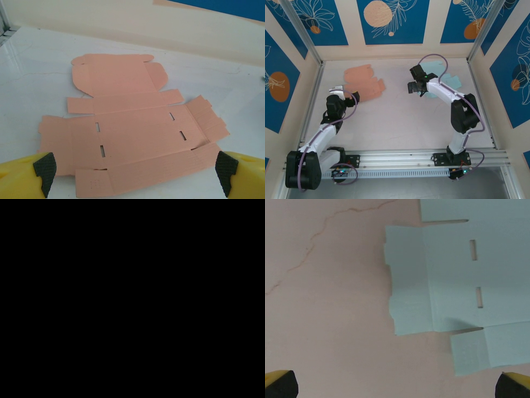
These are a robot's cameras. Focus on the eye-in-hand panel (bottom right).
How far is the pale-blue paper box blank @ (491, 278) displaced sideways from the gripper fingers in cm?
Right: 9.2 centimetres
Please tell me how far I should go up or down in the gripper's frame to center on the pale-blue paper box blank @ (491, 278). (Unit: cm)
Up: 0.4 centimetres
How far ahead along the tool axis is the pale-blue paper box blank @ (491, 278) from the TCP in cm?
12.4 centimetres
